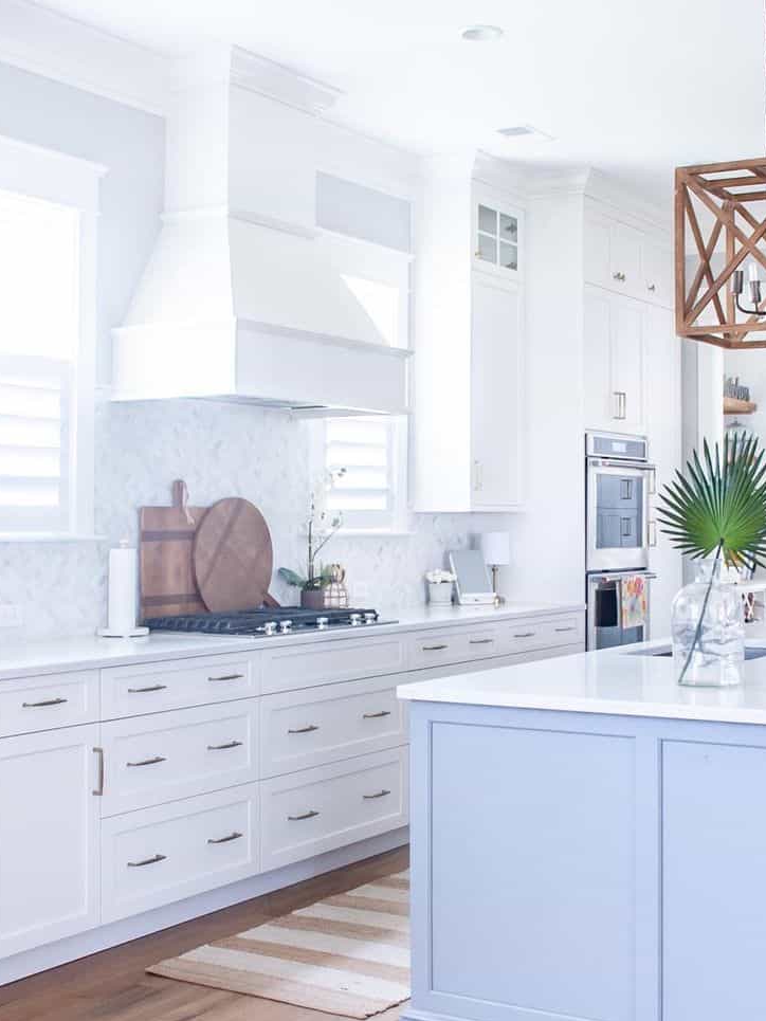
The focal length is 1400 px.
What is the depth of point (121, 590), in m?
4.547
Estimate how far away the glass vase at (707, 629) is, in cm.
332.2
